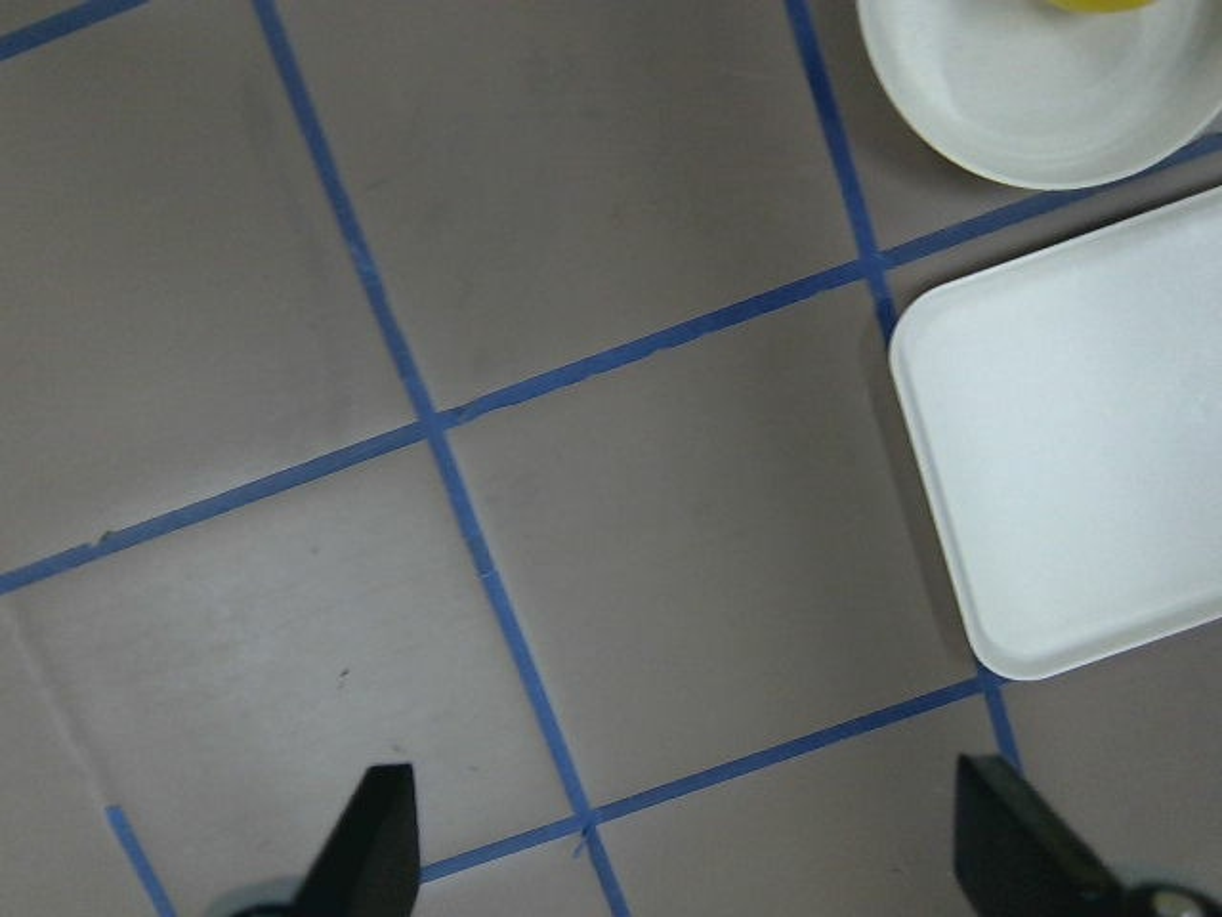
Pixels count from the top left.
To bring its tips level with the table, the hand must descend 12 in.
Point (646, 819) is 0 in above the table.
